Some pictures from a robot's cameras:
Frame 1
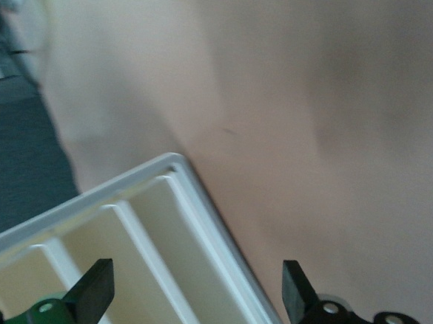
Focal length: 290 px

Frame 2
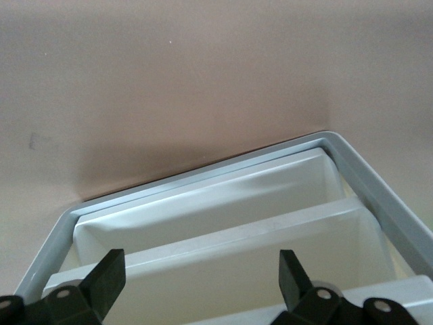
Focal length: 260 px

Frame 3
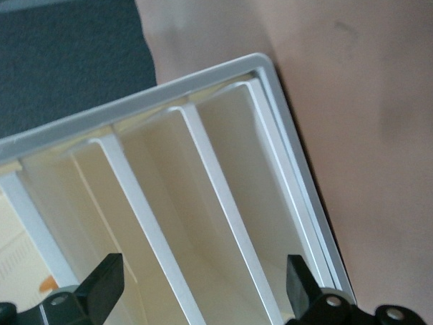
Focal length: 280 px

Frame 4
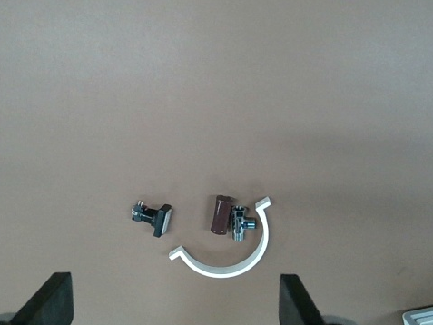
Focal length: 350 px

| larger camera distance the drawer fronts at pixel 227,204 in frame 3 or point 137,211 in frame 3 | the drawer fronts at pixel 227,204 in frame 3 |
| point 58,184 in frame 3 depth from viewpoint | 270 millimeters |
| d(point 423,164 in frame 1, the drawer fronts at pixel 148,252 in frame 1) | 235 millimeters |
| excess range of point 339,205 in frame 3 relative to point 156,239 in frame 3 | 38 millimeters |
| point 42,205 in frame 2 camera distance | 284 millimeters |
